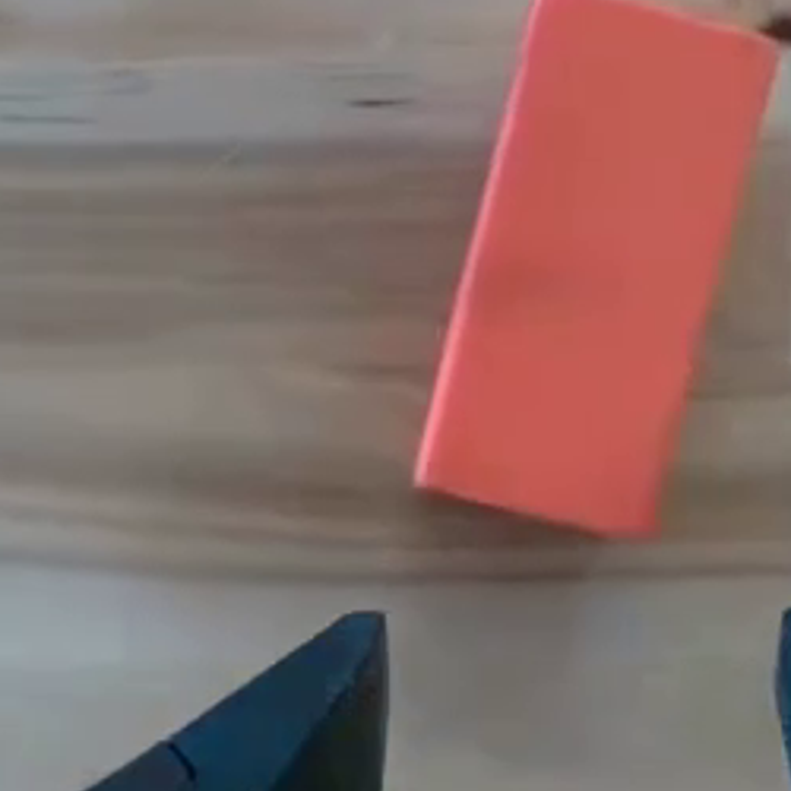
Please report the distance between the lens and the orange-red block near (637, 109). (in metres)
0.120

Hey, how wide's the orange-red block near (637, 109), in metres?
0.028

